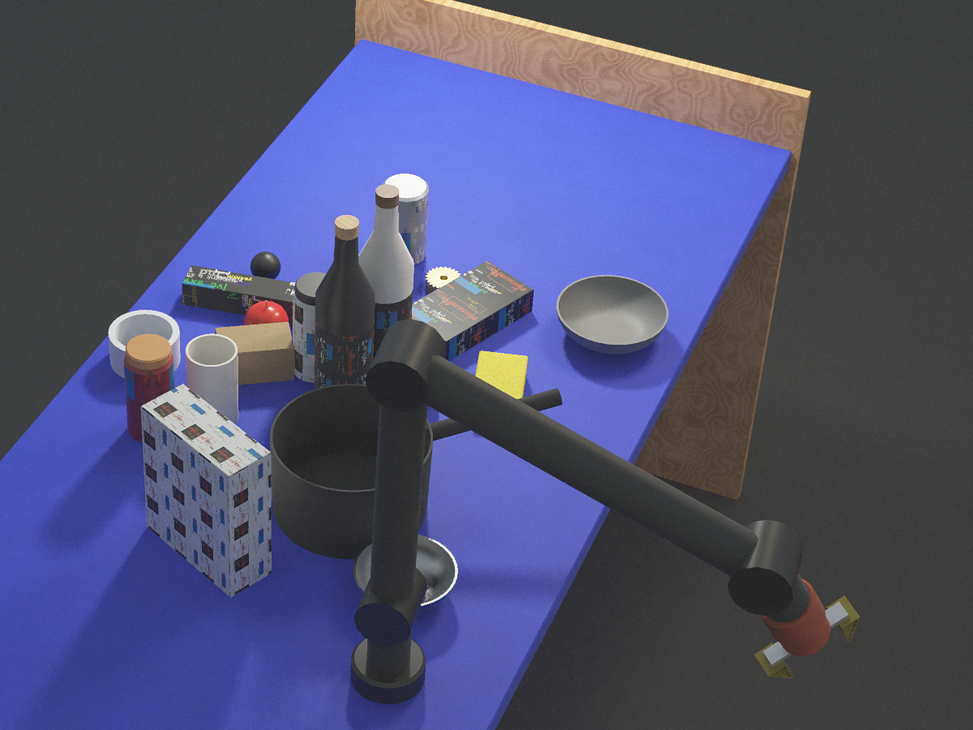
Measured from the camera, the ball at (x=265, y=265) is 319 cm away.
Measured from the camera, the box at (x=234, y=290) is 314 cm away.
Measured from the camera, point (x=17, y=513) is 283 cm away.
Measured from the camera, point (x=885, y=315) is 445 cm away.
Measured from the camera, point (x=507, y=215) is 338 cm away.
Measured from the camera, point (x=417, y=672) is 262 cm away.
Comparing point (x=697, y=367) with point (x=153, y=611), the nearer to the camera is point (x=153, y=611).
